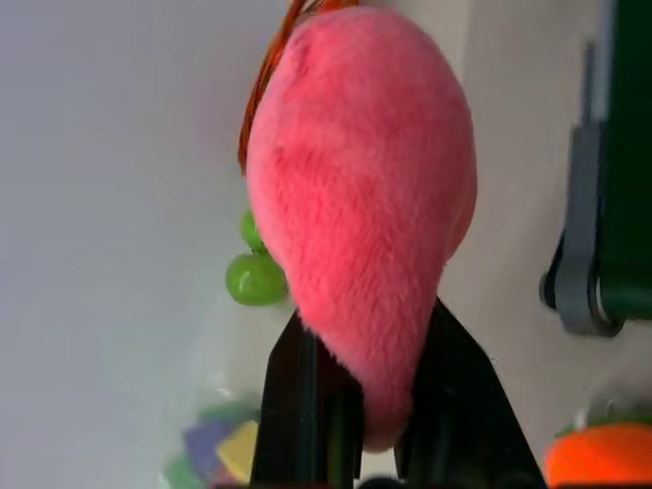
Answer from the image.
As for the surface at [399, 87] and the surface at [604, 449], the farther away is the surface at [604, 449].
Looking through the camera, the surface at [330, 104] is about 2.5 inches away.
The surface at [580, 251] sits 6.4 inches from the camera.
From the viewpoint of this photo, the surface at [632, 254] is 5.8 inches away.
